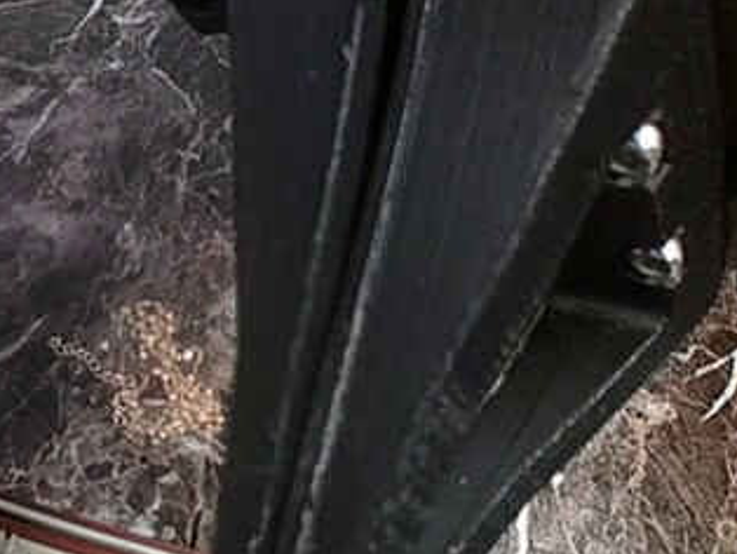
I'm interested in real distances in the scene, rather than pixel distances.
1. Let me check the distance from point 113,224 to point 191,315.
5.7 cm
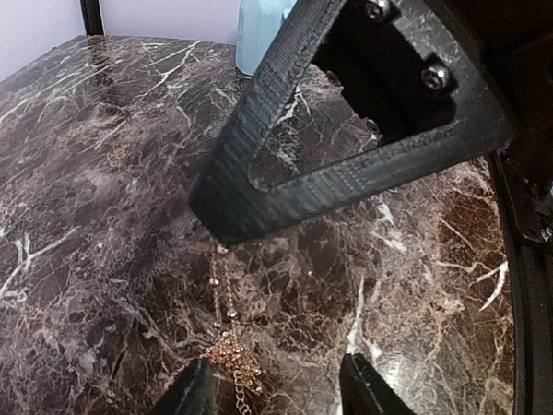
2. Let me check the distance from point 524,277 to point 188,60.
44.2 cm
